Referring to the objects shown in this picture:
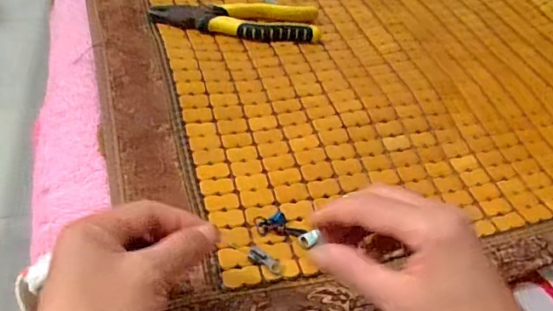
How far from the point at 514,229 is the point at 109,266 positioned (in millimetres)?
333

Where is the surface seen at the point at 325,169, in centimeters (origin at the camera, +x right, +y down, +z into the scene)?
(4.3, 1.2, 42.7)

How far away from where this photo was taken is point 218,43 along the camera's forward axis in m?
0.532

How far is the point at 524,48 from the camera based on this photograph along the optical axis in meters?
0.593

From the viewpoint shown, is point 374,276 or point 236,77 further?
point 236,77

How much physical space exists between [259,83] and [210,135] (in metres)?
0.089

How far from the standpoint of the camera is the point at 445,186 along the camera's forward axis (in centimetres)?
44.0

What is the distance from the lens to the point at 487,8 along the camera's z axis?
65.3cm

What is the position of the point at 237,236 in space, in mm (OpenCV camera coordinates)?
(-30, 62, 373)

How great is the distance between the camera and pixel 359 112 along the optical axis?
0.476m

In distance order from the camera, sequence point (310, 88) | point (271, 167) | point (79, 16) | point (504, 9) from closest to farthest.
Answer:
point (271, 167), point (310, 88), point (79, 16), point (504, 9)

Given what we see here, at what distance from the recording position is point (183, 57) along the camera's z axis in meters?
0.500

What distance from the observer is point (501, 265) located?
38.3cm

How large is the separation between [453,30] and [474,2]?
84mm

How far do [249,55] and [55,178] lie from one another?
232 mm

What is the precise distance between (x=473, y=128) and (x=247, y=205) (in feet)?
0.826

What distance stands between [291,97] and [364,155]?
0.096m

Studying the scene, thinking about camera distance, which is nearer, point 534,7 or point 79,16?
point 79,16

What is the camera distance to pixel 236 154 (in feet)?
1.418

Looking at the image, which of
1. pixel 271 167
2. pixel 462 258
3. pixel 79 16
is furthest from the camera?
pixel 79 16

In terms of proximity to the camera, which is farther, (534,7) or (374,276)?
(534,7)

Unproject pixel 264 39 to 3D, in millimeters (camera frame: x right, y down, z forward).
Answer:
(-14, -130, 544)

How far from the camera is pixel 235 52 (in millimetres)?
525
